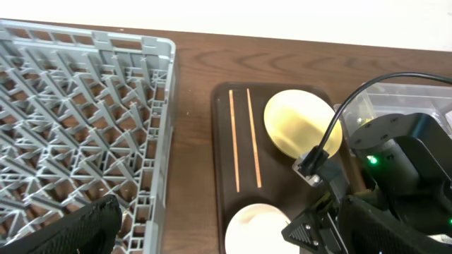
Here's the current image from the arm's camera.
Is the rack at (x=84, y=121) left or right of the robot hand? Left.
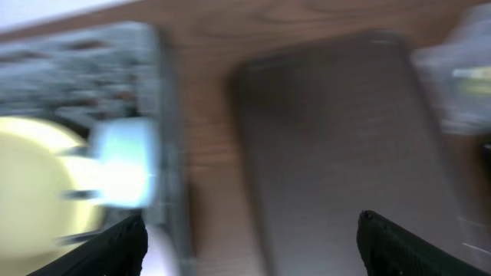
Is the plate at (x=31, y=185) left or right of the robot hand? Left.
